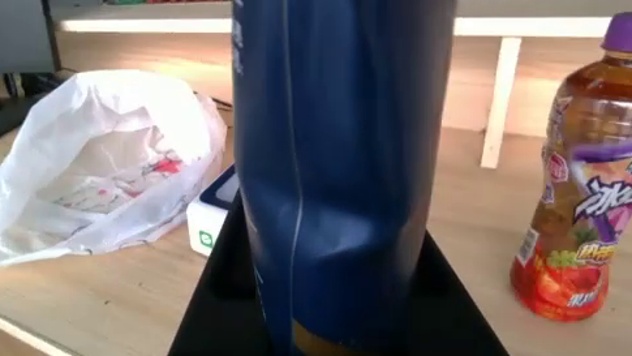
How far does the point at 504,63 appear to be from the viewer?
1.550 feet

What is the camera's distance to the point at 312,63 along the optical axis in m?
0.05

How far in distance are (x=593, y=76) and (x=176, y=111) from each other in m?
0.49

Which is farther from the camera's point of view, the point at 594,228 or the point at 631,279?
the point at 631,279

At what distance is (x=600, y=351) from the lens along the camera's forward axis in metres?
0.32

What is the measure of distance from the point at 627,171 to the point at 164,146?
21.42 inches

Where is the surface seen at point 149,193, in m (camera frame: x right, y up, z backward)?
(-0.187, -0.018, -0.463)

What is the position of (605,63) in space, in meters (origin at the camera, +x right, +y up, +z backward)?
(0.166, 0.066, -0.261)

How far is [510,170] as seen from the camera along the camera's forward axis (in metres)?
0.52

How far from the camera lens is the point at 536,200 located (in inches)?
18.26

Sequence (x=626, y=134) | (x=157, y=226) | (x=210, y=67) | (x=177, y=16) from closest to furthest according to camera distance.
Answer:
(x=626, y=134) → (x=157, y=226) → (x=177, y=16) → (x=210, y=67)

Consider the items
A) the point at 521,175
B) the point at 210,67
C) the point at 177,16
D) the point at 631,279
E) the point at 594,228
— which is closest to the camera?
the point at 594,228

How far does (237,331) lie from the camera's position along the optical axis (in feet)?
0.23

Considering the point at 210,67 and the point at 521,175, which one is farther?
the point at 210,67

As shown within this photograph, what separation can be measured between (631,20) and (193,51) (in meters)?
0.66

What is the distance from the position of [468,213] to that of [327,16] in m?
0.44

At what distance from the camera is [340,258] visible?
5.8 cm

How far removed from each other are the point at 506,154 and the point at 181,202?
39.8 cm

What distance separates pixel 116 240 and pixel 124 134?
271mm

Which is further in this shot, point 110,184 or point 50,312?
point 110,184

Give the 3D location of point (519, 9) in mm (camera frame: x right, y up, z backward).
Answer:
(208, 173, -460)

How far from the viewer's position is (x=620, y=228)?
289 millimetres

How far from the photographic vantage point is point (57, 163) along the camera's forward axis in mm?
563
